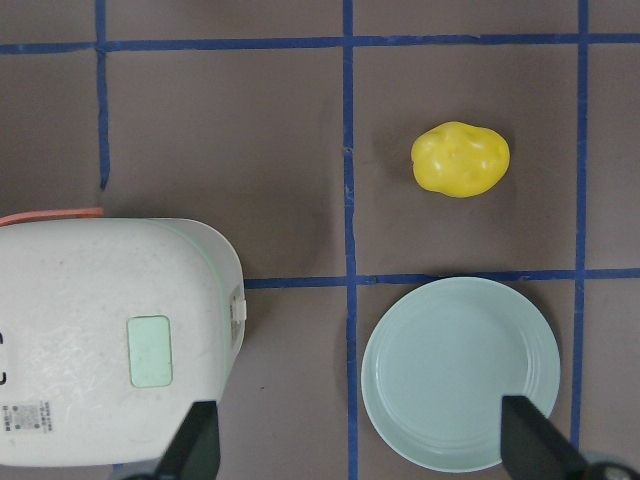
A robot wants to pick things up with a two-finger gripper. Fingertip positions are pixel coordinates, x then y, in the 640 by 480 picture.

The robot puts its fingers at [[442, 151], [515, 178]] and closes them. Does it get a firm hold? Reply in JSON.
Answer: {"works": false, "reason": "finger_hits_object"}

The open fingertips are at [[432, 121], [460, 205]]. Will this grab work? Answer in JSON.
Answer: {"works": true}

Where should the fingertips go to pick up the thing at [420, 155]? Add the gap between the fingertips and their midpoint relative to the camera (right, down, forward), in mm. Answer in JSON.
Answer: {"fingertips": [[446, 207], [463, 116]], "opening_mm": 90, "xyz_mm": [127, -74, 455]}

